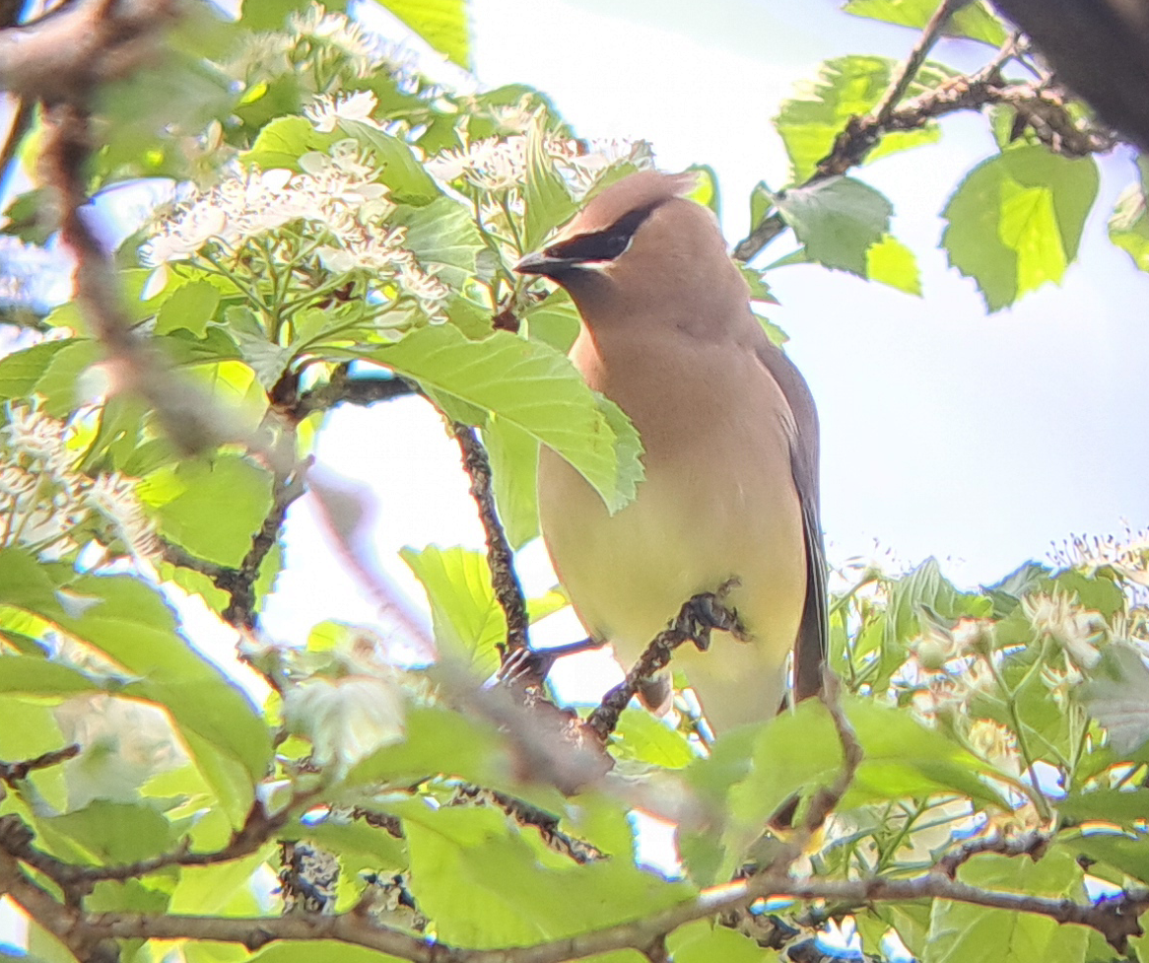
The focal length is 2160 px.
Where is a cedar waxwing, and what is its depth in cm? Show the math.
Location: (690, 456)
Opposite edges: (630, 175), (740, 722)
Apparent span = √((740 − 630)² + (722 − 175)²) = 558 px
Real span ≈ 12.3 cm
Distance from the camera = focal length × real span / apparent span = 2160 × 12.3 / 558 = 47.6 cm
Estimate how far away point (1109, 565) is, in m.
0.380
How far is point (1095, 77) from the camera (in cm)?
22.3
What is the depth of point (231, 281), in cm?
37.5
